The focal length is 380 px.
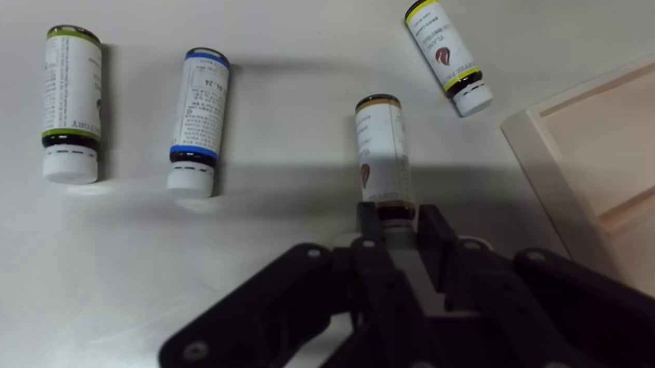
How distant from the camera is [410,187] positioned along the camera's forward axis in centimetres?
17.9

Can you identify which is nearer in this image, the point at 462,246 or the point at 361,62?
the point at 462,246

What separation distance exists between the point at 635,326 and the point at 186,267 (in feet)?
0.588

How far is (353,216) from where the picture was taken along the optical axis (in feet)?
0.720

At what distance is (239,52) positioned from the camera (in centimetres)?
23.1

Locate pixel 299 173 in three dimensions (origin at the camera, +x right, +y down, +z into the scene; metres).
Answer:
(-0.016, -0.006, 0.219)

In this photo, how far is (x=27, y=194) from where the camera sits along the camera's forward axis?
189 mm

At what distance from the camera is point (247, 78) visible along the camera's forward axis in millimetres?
228

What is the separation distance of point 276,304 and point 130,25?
20.1cm

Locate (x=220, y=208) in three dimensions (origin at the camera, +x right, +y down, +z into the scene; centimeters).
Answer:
(-5.7, 1.3, 20.6)

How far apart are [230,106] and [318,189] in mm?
70

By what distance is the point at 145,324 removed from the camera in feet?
0.606

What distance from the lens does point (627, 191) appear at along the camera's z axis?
0.842 feet

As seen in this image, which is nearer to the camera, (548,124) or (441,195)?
(441,195)

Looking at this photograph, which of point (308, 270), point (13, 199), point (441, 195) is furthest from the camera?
point (441, 195)

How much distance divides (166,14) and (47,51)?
6.7 centimetres

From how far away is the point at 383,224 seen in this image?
0.171 metres

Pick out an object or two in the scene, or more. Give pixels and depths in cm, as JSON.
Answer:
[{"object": "blue-banded bottle", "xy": [199, 109], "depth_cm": 19.2}, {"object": "orange-banded bottle", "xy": [383, 149], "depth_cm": 18.6}, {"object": "yellow-banded bottle", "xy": [444, 49], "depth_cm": 23.8}, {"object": "green-banded bottle", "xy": [72, 96], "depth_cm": 18.4}]
